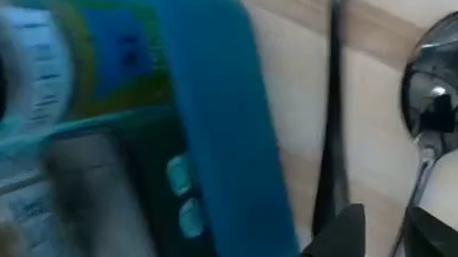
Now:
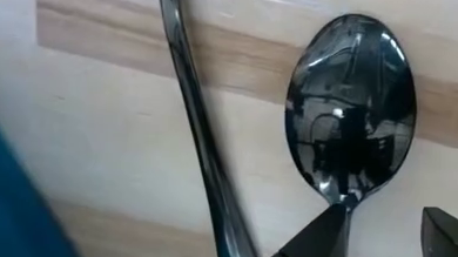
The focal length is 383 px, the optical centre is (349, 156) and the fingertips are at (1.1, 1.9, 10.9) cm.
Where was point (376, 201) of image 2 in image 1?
[450, 161]
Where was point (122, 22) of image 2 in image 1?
out of view
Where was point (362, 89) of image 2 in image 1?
out of view
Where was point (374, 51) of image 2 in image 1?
out of view
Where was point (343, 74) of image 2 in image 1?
[449, 60]
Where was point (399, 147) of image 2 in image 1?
out of view
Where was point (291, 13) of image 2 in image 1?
[423, 2]
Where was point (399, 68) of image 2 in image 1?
out of view
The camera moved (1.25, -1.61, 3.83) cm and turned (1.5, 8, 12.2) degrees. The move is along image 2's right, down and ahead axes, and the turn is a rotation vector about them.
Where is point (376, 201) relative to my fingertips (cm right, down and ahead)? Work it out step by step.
In image 1: (450, 161)
Lens distortion: small
With the camera's turn undone = (450, 161) rotated by (-1.5, -8, -12.2) degrees = (395, 155)
Shift in y = 155 - 201 = -46 px
Pixels from centre = 155 - 156 = -1 px
Depth = (focal length × move down - pixels from centre × move ahead) / shift = (383 × (-1.61) - (-1) × 3.83) / (-46) = (-616.63 - (-3.83)) / (-46) = -612.8 / (-46) = 13.3 cm
Right of the camera = (x - centre x) × depth / focal length = (376 - 349) × 13.3 / 383 = 0.9 cm
Down from the camera = (y - centre y) × depth / focal length = (201 - 156) × 13.3 / 383 = 1.6 cm
Offset = (right, down, depth) - fingertips = (0.9, 1.6, 13.3) - (1.1, 1.9, 10.9) = (-0.2, -0.3, 2.4) cm
Would the fingertips close on that exact spot? no
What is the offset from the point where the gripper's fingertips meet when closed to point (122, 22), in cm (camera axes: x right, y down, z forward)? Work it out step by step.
In image 1: out of view, so can't triangulate
Depth ≈ 11.8 cm
Right of the camera = (x - centre x) × depth / focal length = (122 - 349) × 11.8 / 383 = -7.0 cm
Down from the camera = (y - centre y) × depth / focal length = (22 - 156) × 11.8 / 383 = -4.1 cm
Offset = (right, down, depth) - fingertips = (-7.0, -4.1, 11.8) - (1.1, 1.9, 10.9) = (-8.1, -6.0, 0.9) cm
Would the fingertips close on that exact spot? no
